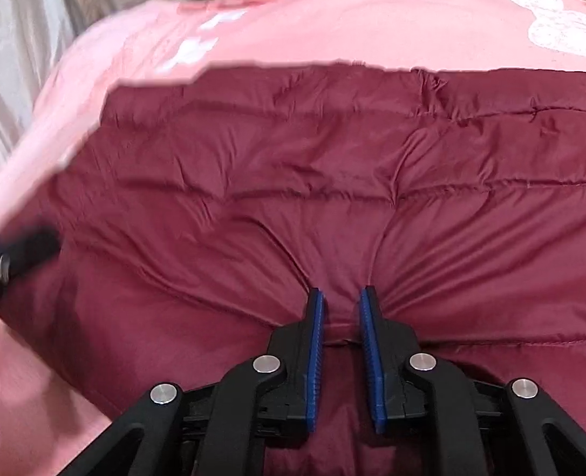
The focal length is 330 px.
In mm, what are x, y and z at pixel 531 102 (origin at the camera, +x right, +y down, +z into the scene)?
(145, -83, 156)

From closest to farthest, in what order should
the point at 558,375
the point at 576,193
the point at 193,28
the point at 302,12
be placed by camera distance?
the point at 558,375, the point at 576,193, the point at 302,12, the point at 193,28

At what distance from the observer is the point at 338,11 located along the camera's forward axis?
1.366 ft

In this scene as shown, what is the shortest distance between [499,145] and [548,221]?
0.174 ft

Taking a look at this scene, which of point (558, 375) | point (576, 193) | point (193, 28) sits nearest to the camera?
point (558, 375)

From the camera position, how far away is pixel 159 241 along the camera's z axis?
165mm

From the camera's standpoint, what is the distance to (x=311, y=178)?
6.42 inches

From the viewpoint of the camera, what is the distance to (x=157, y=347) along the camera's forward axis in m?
0.125

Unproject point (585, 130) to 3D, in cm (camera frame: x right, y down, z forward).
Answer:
(16.7, -6.0, 13.1)

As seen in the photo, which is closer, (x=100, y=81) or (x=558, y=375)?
(x=558, y=375)

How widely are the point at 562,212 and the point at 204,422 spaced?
0.507ft

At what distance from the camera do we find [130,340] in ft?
0.424

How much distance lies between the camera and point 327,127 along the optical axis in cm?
18.6

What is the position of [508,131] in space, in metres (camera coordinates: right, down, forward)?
(0.116, -0.058, 0.149)

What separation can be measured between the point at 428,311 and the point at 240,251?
83mm

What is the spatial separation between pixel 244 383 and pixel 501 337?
0.086 m

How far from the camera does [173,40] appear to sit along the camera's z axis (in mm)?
527

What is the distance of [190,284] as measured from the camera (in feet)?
0.475

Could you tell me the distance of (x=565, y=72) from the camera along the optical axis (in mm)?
162

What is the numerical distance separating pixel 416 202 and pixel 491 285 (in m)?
0.050

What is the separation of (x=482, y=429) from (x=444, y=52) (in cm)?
36.2

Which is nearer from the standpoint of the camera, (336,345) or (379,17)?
(336,345)

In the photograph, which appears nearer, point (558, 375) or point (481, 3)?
point (558, 375)
